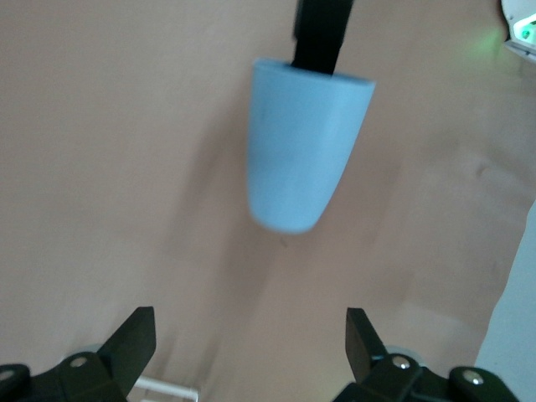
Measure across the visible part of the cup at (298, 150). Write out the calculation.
Physical size ≈ 6.7 cm
Endpoints: (248, 140), (347, 161)
Size in the image = √((347 - 248)² + (161 - 140)²) = 101 px
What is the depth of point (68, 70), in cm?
49.4
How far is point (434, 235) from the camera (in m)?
0.661
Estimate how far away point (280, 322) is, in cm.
58.8
